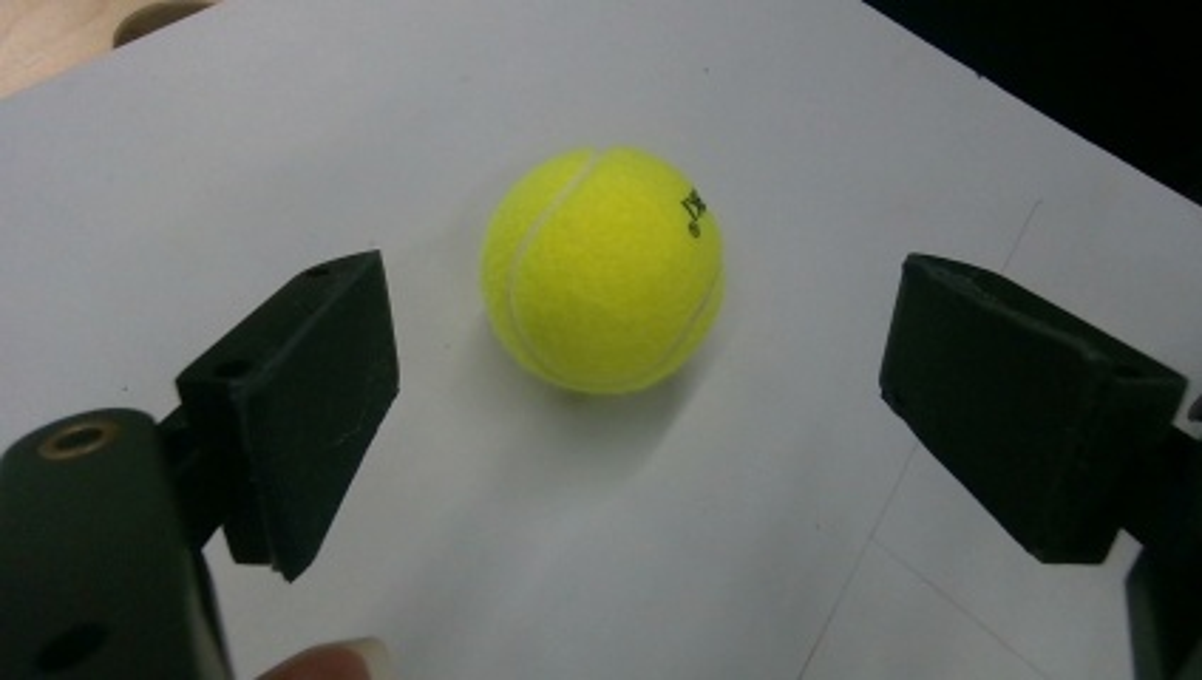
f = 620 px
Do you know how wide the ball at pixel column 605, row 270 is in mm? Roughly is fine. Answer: 61 mm
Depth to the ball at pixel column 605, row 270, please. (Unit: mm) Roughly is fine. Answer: 140 mm
